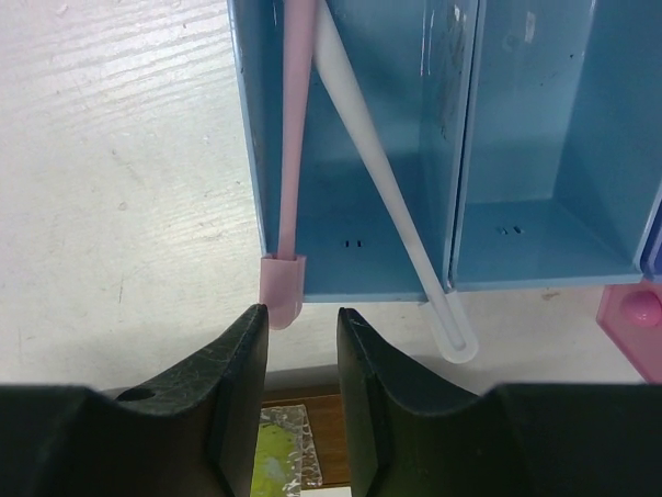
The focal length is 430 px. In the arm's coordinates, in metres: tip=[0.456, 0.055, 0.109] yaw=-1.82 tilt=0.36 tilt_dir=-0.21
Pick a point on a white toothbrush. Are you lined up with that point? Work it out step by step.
White toothbrush: pixel (454, 335)
Where the gripper would land: (301, 297)
Error right in the picture ≈ 0.058 m
Error up in the picture ≈ -0.014 m
Picture right, in the arm's axes = (cos(yaw), sin(yaw)) = (cos(-1.82), sin(-1.82)) = (-0.247, -0.969)
Picture up, in the arm's axes = (-sin(yaw), cos(yaw)) = (0.969, -0.247)
Move = error right × picture right + error up × picture up = 0.058 × (-0.247, -0.969) + (-0.014) × (0.969, -0.247) = (-0.028, -0.053) m
New position = tip + move = (0.456, 0.055) + (-0.028, -0.053) = (0.428, 0.002) m
Length of the move = √((-0.028)² + (-0.053)²) = 0.060 m
Lined up (within 0.02 m)? 0.060 ≥ 0.02, so no
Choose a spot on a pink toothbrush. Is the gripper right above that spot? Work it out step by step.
Pink toothbrush: pixel (283, 268)
Where the gripper would land: (301, 297)
Error right in the picture ≈ -0.006 m
Error up in the picture ≈ 0.013 m
Picture right, in the arm's axes = (cos(yaw), sin(yaw)) = (cos(-1.82), sin(-1.82)) = (-0.247, -0.969)
Picture up, in the arm's axes = (-sin(yaw), cos(yaw)) = (0.969, -0.247)
Move = error right × picture right + error up × picture up = -0.006 × (-0.247, -0.969) + 0.013 × (0.969, -0.247) = (0.014, 0.003) m
New position = tip + move = (0.456, 0.055) + (0.014, 0.003) = (0.470, 0.058) m
Length of the move = √(0.014² + 0.003²) = 0.014 m
Lined up (within 0.02 m)? 0.014 < 0.02, so yes
